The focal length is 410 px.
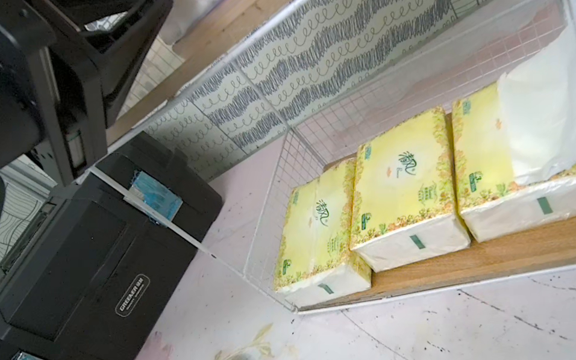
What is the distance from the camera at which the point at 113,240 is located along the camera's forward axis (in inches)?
22.89

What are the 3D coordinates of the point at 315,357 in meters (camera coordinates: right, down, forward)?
(0.028, 0.162, 0.377)

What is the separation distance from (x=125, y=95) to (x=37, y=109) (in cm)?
5.5

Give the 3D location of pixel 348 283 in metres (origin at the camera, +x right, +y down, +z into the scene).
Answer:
(0.056, 0.088, 0.356)

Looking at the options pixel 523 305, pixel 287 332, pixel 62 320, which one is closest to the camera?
pixel 523 305

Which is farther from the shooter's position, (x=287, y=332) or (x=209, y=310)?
(x=209, y=310)

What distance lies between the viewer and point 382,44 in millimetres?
615

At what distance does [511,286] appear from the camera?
28.9cm

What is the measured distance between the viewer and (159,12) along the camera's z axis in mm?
233

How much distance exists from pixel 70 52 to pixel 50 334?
0.47m

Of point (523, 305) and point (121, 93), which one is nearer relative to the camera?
point (121, 93)

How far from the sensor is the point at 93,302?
1.845ft

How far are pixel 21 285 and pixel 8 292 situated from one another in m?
0.02

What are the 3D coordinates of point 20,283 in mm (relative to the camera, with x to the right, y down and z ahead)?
(-327, 124, 531)

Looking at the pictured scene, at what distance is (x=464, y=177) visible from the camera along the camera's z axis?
0.987 feet

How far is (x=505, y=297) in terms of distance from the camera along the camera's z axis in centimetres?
28.6

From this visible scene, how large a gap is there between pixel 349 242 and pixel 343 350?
97 mm

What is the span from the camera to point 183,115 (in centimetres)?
74.6

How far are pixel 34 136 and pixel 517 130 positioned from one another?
0.29 m

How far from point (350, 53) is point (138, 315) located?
47.9cm

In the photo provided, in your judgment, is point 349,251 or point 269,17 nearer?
point 269,17

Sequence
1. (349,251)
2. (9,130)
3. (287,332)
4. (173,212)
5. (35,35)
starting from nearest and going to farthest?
1. (35,35)
2. (9,130)
3. (349,251)
4. (287,332)
5. (173,212)

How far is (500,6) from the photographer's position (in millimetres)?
497
